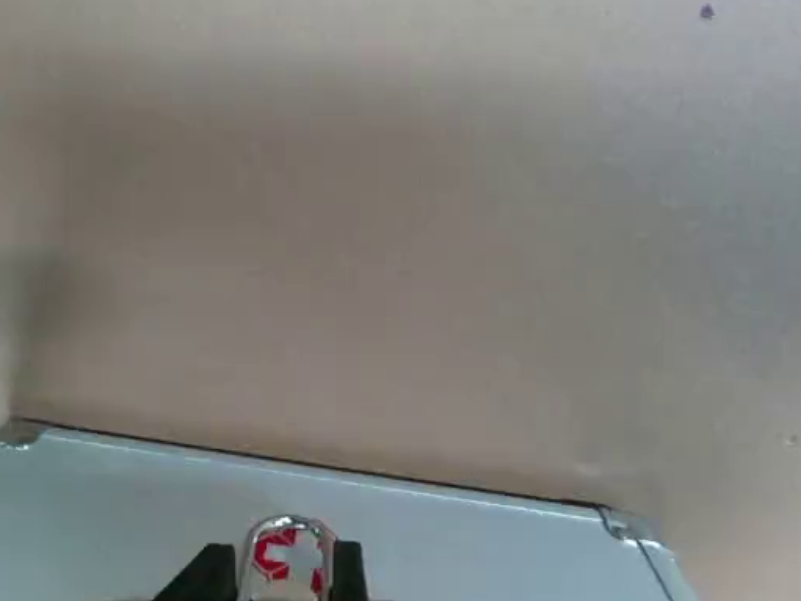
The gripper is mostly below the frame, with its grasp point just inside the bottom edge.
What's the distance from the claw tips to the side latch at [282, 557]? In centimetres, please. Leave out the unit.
1.2
